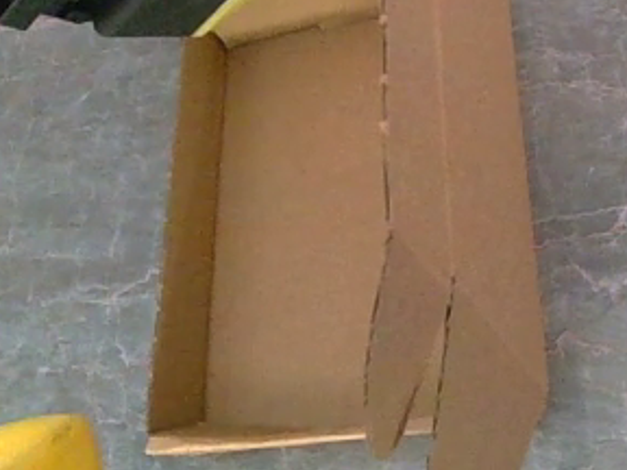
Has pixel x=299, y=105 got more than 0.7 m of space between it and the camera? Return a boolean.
False
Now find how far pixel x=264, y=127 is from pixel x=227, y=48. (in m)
0.052 m or so.
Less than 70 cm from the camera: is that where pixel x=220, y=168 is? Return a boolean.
True
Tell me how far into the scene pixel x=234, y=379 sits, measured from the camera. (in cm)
Somewhere near 37.3 cm.
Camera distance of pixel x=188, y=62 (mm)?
I'd say 399 mm.
